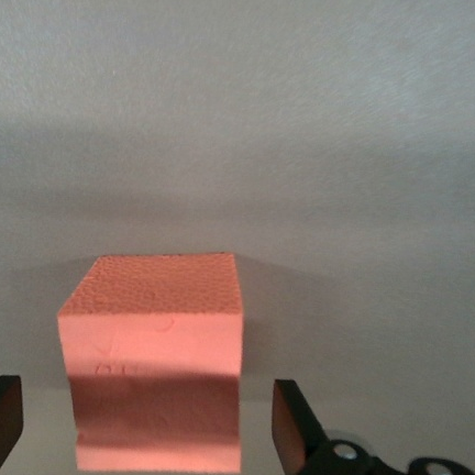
width (the orange block) (millimetres) = 55
the orange block real-world length (millimetres) = 80
estimated depth of the orange block (millimetres) = 131
